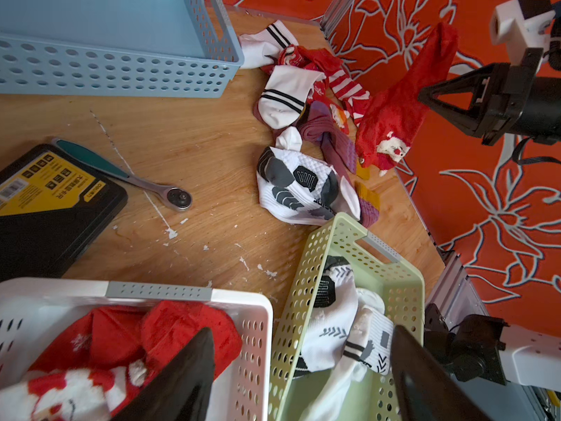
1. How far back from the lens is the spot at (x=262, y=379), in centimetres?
23 centimetres
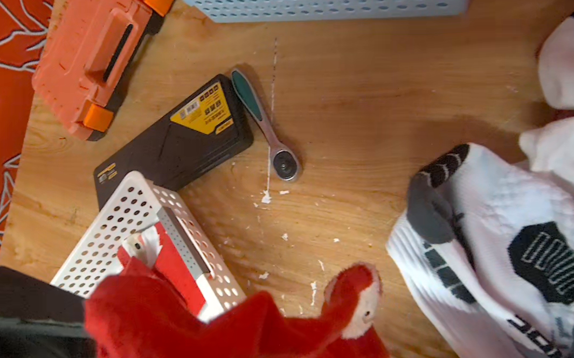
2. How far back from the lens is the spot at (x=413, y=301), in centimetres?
33 centimetres
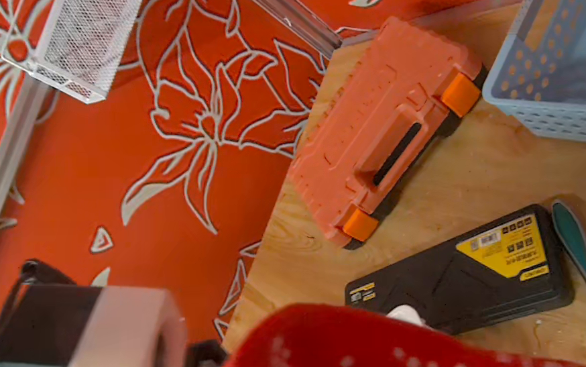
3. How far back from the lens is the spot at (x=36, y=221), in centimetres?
68 centimetres
